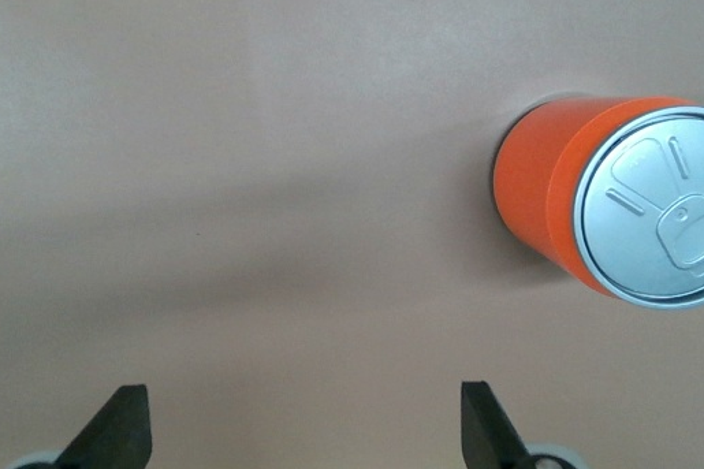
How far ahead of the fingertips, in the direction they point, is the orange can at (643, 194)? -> 26.1 cm
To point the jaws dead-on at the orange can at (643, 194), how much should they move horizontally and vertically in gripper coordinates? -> right 25.6 cm / up 3.2 cm
